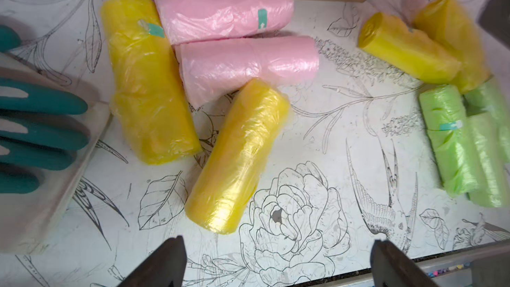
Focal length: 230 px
<question>A scanner reads this picture one horizontal line at a time, beginning with the top line. Which of the glove at (13, 132) or the labelled pink roll at (221, 11) does it reach first?</question>
<answer>the labelled pink roll</answer>
<question>Gripper shoves the labelled yellow roll at (146, 79) sideways, camera view: which way does it go, left or right?</question>
<answer>left</answer>
<question>Suppose the picture is mirrored top-to-bottom. Is the slanted yellow roll at (239, 154) then to the right or left of the glove at (13, 132)?</question>
<answer>right</answer>
<question>After a horizontal mirror of the image, is the glove at (13, 132) found to the right or left of the labelled pink roll at (221, 11)?</question>
<answer>right</answer>
<question>Going to the labelled pink roll at (221, 11) and then back again, does the gripper move leftward first, in the camera's view?</question>
<answer>yes</answer>
